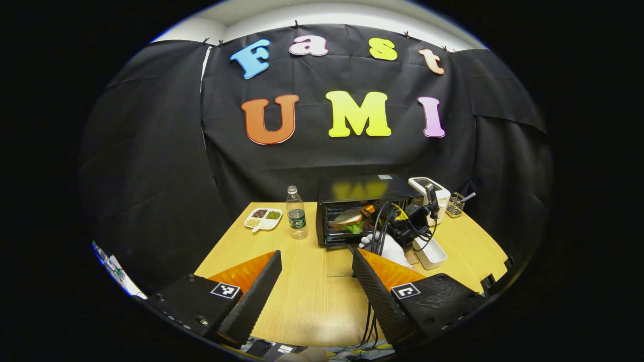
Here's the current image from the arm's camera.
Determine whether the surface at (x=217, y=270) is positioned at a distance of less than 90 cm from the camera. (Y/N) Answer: Y
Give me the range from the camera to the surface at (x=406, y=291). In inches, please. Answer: The depth is 2.4 in.
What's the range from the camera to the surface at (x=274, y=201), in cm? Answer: About 91.9 cm from the camera.
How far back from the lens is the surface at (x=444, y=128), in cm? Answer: 71.5 cm or so.
